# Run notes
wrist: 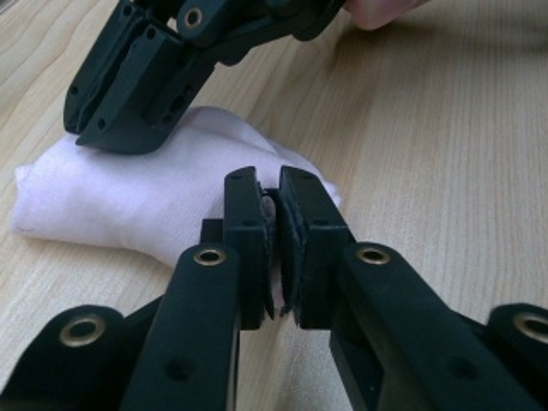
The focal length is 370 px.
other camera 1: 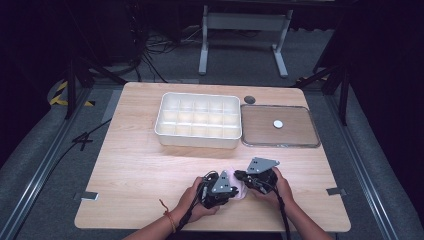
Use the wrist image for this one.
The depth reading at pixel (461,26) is 19.2 centimetres.
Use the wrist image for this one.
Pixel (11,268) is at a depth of 11.3 centimetres.
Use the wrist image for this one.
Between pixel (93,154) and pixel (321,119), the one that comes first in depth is pixel (93,154).
